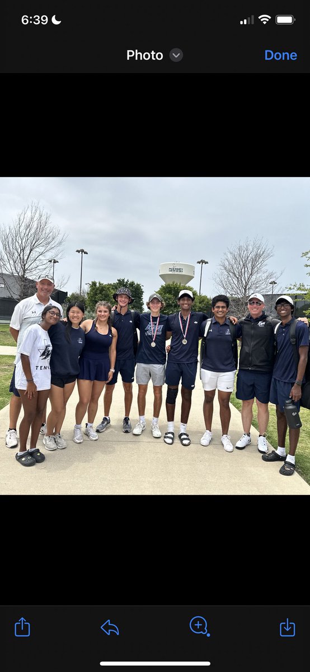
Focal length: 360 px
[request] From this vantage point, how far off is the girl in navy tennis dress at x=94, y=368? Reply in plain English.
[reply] Roughly 13.7ft from the viewpoint.
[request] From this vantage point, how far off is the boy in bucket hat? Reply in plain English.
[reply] Roughly 15.3ft from the viewpoint.
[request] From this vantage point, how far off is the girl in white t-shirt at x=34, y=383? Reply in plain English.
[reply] Roughly 11.3ft from the viewpoint.
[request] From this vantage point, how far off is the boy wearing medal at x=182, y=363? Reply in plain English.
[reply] Roughly 14.4ft from the viewpoint.
